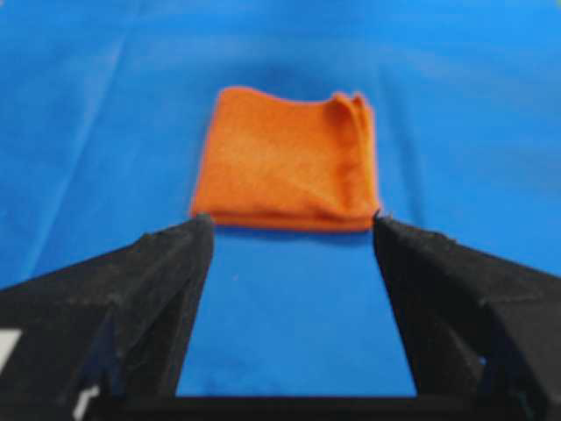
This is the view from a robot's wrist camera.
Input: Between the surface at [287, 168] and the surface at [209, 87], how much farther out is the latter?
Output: approx. 10.3 centimetres
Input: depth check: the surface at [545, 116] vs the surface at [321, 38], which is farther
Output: the surface at [321, 38]
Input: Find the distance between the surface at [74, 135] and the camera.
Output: approx. 50.0 centimetres
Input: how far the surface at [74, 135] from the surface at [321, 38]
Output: approx. 29.0 centimetres
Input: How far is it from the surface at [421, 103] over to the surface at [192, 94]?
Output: approx. 22.3 centimetres
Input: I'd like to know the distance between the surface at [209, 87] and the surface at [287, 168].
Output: approx. 15.5 centimetres
